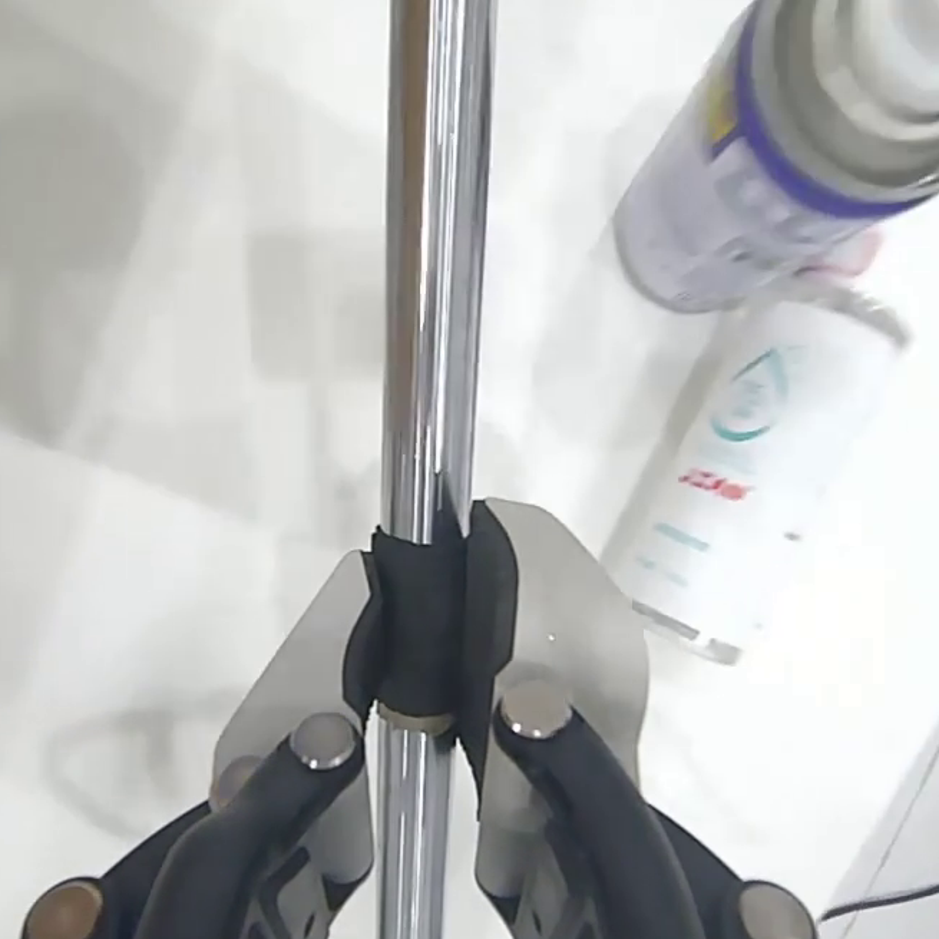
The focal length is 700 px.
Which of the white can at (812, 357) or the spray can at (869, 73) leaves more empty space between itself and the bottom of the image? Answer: The spray can.
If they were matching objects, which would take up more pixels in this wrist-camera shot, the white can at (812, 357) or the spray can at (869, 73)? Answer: The spray can.
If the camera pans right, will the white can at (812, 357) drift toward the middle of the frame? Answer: Yes.
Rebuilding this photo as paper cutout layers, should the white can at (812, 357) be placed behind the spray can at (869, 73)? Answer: Yes.
